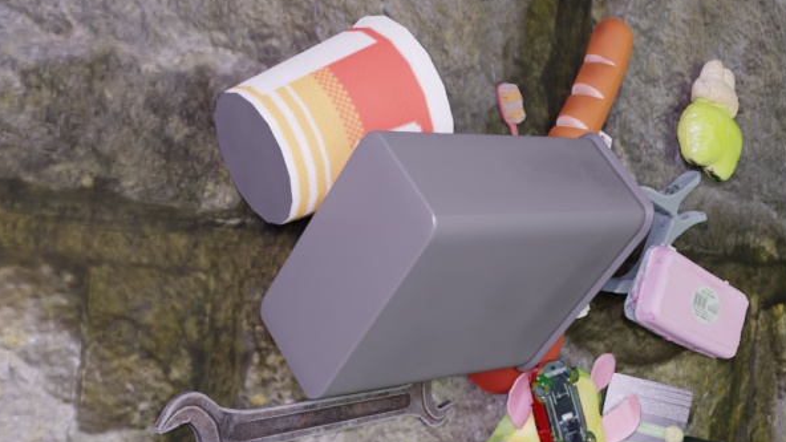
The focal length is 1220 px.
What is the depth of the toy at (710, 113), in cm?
121.8
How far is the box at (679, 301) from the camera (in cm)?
120.4
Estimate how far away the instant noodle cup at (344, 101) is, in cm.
84.0
